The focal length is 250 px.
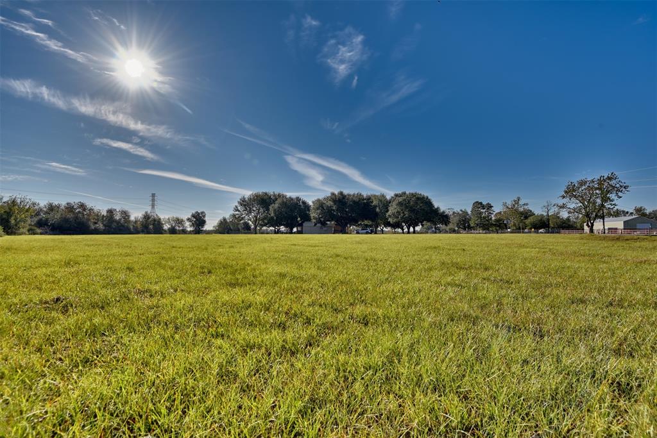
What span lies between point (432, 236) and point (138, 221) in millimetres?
88429

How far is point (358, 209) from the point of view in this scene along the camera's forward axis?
6856cm

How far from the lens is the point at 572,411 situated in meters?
1.44

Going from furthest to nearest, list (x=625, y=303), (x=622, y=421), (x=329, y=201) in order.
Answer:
(x=329, y=201) → (x=625, y=303) → (x=622, y=421)

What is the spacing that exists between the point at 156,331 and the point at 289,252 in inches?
286

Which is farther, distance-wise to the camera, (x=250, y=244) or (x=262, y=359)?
(x=250, y=244)

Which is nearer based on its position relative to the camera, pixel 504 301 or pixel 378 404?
pixel 378 404

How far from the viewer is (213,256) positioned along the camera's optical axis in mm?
8344

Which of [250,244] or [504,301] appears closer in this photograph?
[504,301]

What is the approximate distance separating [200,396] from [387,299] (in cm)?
261

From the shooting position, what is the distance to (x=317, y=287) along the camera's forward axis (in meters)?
4.20

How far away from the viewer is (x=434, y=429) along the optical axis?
52.6 inches

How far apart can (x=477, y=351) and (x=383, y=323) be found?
88cm

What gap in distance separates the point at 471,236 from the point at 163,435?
3222cm

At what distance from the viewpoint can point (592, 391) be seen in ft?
5.26

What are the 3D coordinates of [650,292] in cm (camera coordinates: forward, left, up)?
(402, -520, -119)

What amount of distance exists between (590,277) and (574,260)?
390cm

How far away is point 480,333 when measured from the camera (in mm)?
2465

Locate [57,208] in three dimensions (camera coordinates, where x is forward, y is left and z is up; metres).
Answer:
(67.25, 73.23, 2.95)

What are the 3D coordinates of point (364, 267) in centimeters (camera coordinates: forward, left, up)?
(631, -92, -124)

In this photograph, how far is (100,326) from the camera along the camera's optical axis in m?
2.55

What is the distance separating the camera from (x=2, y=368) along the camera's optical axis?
1748 millimetres

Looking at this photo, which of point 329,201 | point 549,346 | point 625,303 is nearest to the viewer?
point 549,346
